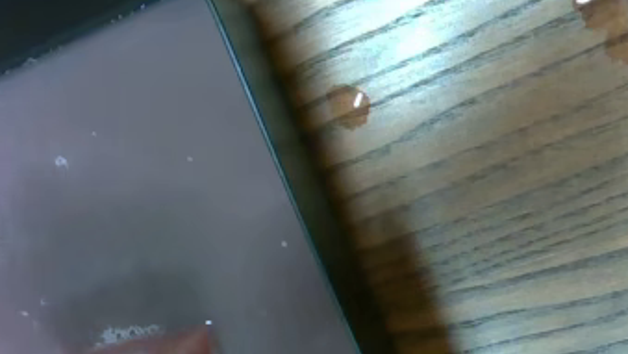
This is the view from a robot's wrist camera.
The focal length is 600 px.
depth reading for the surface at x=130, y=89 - 186 millimeters
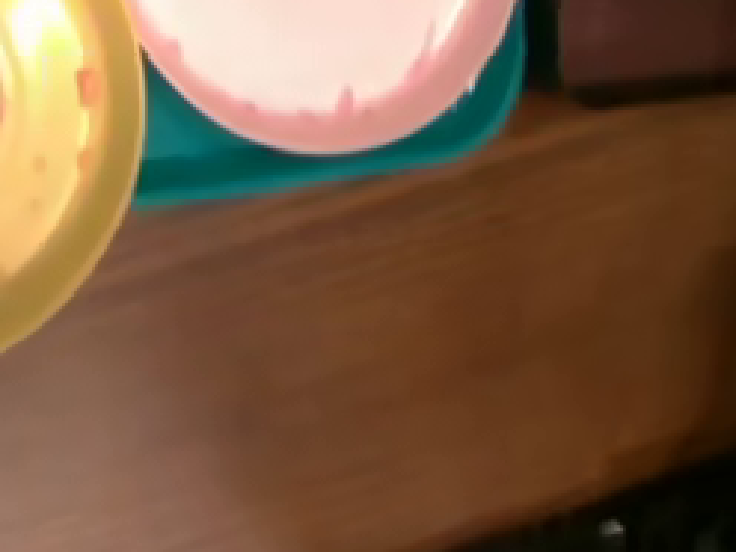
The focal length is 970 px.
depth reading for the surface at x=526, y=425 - 488 millimeters
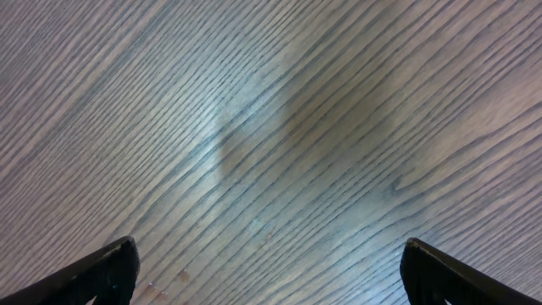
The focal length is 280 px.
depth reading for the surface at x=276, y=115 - 196 millimeters
